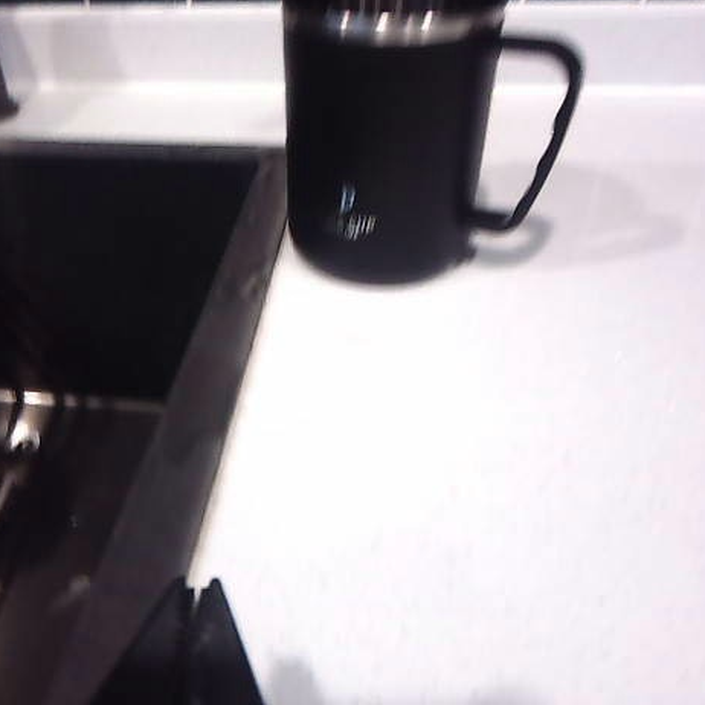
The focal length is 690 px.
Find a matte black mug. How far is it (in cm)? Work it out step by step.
Pixel: (391, 60)
Endpoints: (286, 130), (569, 123)
Span in the image = sqrt((569 - 286)**2 + (130 - 123)**2) = 283 px
Physical span ~ 10.5 cm
Distance from the camera = focal length * physical span / span in the image = 690 * 10.5 / 283 = 25.6 cm
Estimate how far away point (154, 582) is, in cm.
18.8
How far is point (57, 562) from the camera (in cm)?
42.9
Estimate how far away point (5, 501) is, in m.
0.47
